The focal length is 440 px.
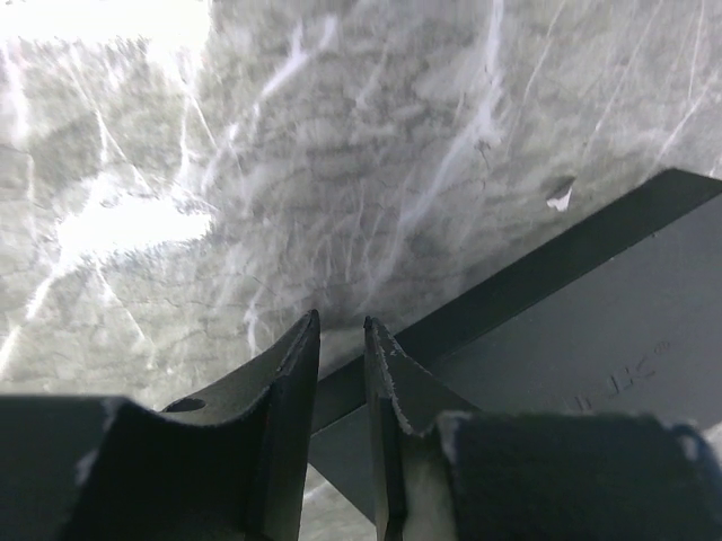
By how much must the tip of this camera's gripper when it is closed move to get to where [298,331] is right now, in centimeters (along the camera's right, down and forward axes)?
(-1.1, -0.1, -2.4)

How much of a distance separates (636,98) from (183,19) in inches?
5.21

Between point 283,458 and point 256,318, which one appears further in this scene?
point 256,318

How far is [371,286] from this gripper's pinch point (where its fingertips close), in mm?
17

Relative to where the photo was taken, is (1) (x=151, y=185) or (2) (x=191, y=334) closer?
(1) (x=151, y=185)

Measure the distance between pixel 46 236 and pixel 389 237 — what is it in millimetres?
100

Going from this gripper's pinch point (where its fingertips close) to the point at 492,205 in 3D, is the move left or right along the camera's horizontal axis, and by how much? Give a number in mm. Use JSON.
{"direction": "right", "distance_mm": 50}

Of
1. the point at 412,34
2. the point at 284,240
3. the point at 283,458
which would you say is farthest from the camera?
the point at 284,240

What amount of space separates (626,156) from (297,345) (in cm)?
12.3

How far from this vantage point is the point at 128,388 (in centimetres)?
15.4

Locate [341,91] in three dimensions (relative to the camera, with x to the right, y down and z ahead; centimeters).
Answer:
(-0.5, -4.9, 12.0)

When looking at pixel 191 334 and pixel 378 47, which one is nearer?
pixel 378 47

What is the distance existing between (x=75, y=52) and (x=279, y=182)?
2.25 inches

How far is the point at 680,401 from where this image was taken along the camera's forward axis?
16.7 cm

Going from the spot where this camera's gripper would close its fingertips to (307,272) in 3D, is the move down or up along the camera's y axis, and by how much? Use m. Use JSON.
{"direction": "up", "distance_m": 0.018}

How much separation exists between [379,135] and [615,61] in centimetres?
7.4

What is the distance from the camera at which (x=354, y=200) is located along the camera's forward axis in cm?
13.5

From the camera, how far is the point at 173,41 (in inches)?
4.21

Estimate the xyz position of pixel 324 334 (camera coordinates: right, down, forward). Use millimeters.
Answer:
(-13, 22, 158)

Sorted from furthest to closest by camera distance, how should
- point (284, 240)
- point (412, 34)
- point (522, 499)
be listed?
1. point (284, 240)
2. point (412, 34)
3. point (522, 499)

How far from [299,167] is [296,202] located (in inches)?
0.42

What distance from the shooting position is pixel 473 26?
11.8 centimetres

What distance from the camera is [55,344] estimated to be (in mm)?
140

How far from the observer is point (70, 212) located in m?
0.122

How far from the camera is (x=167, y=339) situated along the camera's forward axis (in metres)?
0.147

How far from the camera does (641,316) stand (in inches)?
5.76

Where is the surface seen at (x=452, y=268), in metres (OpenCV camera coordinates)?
(0.033, -0.002, 0.154)
